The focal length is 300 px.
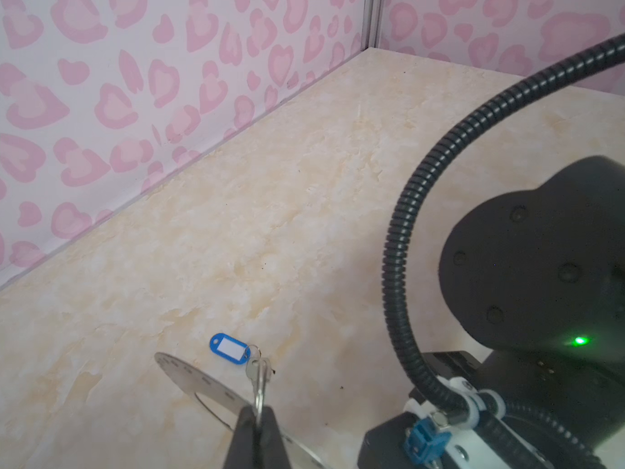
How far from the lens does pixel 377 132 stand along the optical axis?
56.7 centimetres

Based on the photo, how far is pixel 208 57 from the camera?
0.51 meters

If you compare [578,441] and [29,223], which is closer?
[578,441]

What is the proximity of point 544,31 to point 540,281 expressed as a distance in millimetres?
723

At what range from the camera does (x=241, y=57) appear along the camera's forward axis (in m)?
0.57

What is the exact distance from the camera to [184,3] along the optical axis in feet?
1.47

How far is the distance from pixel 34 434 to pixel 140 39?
1.591 feet

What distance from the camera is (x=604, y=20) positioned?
618 mm

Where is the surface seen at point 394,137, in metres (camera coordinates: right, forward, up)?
(0.129, 0.556, 0.151)

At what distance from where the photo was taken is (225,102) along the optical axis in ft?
1.89

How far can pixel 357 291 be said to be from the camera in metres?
0.36

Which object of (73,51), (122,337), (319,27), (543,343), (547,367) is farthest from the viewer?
(319,27)

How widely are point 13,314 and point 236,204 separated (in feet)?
1.10

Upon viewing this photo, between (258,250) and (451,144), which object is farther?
(258,250)

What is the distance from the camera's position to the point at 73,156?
399mm

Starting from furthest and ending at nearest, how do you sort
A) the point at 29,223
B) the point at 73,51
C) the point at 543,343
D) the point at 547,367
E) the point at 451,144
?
the point at 29,223, the point at 73,51, the point at 547,367, the point at 451,144, the point at 543,343

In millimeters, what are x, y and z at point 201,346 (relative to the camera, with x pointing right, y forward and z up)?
(-124, 315, -116)

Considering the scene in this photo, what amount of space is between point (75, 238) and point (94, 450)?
1.024 ft

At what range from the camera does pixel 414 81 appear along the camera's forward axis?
677mm

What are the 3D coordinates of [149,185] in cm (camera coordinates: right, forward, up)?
(-29.3, 50.4, 8.3)

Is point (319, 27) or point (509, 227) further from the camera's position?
point (319, 27)

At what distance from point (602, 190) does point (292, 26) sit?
64.9cm

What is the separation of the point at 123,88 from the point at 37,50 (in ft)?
0.36
